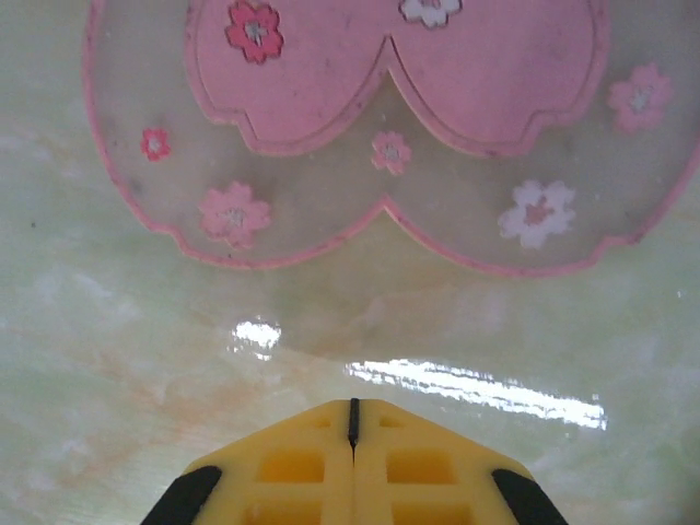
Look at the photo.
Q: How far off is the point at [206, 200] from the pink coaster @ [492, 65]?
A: Somewhere around 0.063 meters.
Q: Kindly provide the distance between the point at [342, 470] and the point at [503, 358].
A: Just about 0.055 meters.
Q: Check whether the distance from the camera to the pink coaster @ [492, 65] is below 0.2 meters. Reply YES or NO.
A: YES
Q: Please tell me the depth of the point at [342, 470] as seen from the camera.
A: I'd say 0.063 meters.
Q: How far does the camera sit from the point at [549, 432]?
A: 0.109 meters.
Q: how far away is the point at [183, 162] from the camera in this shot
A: Maybe 0.090 meters.
